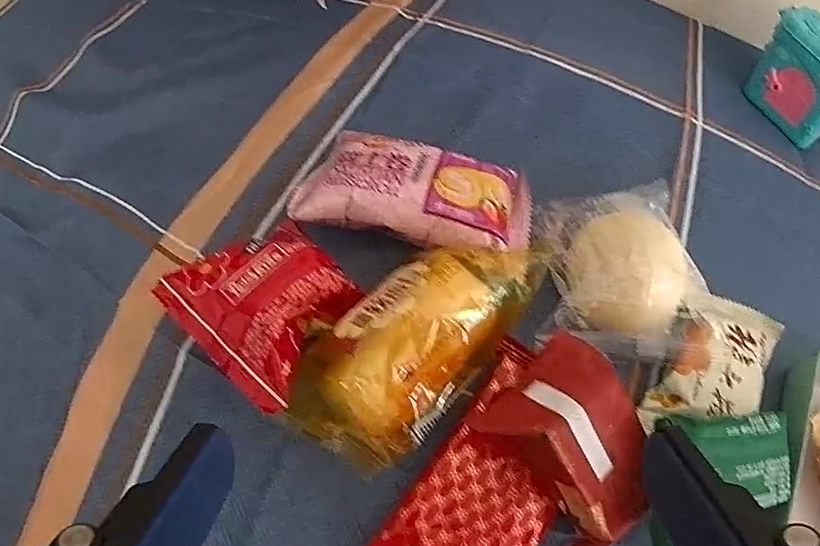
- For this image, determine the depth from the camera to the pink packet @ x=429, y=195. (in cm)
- 21.2 centimeters.
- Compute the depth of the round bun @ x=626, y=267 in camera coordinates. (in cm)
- 20.0 centimeters.
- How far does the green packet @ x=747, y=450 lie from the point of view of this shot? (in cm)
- 17.0 centimeters.
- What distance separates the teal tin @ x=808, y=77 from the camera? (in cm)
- 27.5 centimeters.
